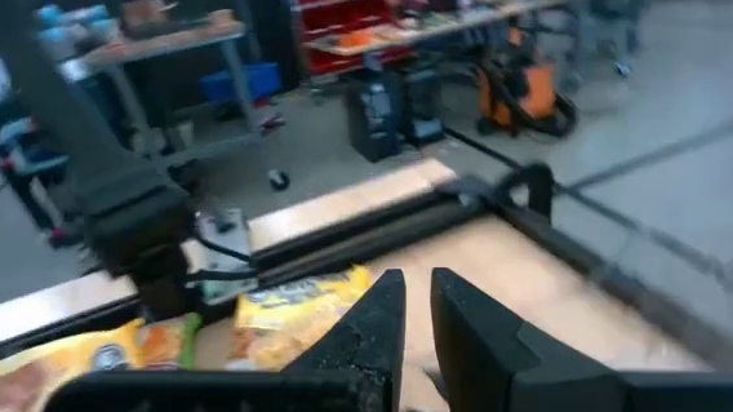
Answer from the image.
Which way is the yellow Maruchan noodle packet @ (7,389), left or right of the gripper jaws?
left
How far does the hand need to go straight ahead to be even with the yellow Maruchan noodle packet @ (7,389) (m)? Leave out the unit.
0.123
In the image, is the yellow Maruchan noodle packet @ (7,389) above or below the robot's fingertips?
below
